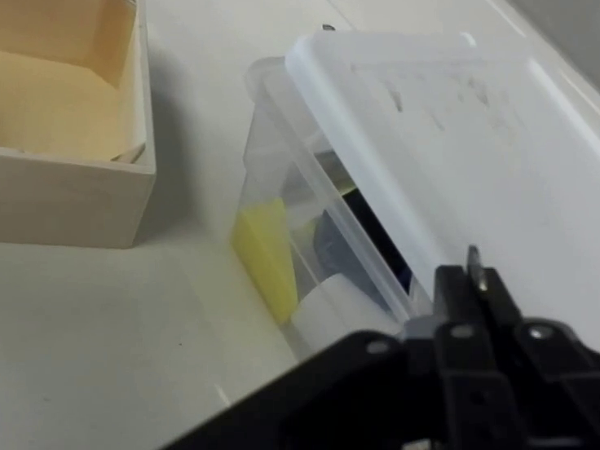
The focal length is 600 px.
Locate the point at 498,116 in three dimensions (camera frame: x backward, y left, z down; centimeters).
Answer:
(-31.2, -10.6, -5.8)

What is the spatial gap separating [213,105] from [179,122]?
0.03 m

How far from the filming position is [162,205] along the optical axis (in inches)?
13.38

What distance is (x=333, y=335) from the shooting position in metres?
0.29

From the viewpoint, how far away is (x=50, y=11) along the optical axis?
340 mm

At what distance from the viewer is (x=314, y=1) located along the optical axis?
534mm

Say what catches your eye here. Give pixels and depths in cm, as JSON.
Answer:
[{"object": "white lid", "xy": [523, 171], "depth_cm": 29.1}, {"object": "cake spatula", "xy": [475, 264], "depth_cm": 16.6}]

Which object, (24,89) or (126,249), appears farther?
(24,89)

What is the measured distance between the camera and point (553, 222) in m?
0.28

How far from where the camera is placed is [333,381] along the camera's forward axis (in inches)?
4.22

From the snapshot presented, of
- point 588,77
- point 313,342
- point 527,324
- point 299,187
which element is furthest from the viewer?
point 588,77

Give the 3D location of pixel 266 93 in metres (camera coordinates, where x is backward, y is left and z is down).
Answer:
(-0.259, 0.014, -0.056)

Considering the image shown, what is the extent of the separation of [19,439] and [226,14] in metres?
0.34

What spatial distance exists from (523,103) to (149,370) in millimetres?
244

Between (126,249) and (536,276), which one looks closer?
(536,276)

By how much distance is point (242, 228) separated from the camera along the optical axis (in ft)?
1.05

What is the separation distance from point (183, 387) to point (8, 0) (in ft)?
0.72

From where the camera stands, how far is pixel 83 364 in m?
0.27
